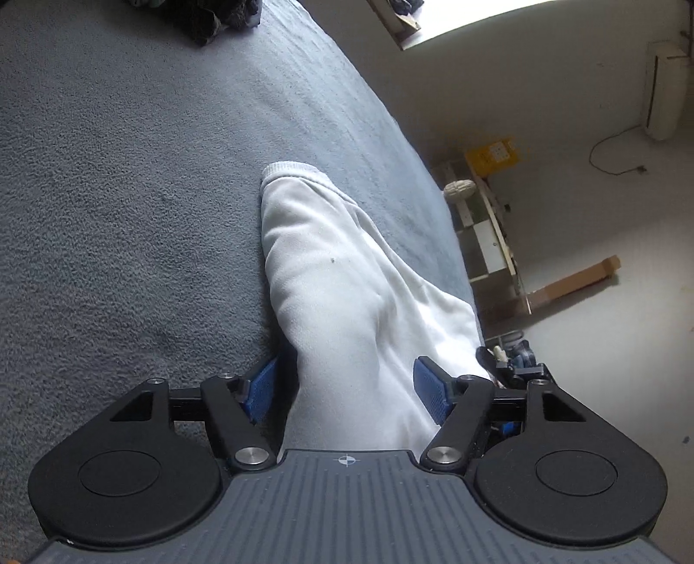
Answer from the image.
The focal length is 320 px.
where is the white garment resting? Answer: on the grey fabric surface
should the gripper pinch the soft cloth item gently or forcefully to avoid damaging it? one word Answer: gently
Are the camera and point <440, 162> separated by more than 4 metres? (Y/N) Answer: N
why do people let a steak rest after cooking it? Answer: resting helps the meat hold on to its juices when you cut it.
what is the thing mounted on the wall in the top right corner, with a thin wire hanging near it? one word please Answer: appliance
